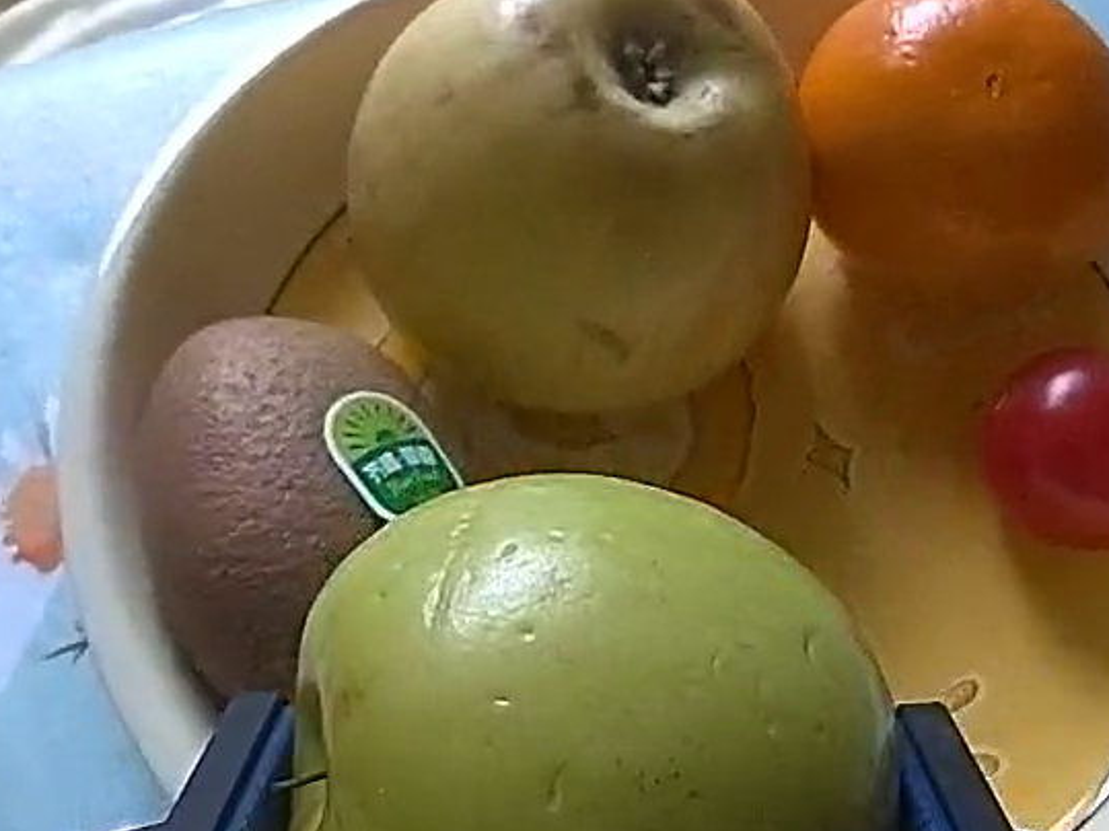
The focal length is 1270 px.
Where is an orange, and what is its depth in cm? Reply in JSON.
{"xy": [963, 130], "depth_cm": 18.4}
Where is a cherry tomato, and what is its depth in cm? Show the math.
Pixel: (1077, 449)
Edges: (1081, 350), (1081, 550)
Apparent size = 550 - 350 = 200 px
Actual size ≈ 3.1 cm
Depth = focal length × actual size / apparent size = 1270 × 3.1 / 200 = 19.7 cm
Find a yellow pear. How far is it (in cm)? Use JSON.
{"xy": [581, 169], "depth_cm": 16.1}
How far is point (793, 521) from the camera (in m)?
0.198
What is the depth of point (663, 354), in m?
0.177
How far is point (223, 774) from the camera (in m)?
0.096
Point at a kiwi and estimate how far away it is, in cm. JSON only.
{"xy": [245, 482], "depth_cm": 15.3}
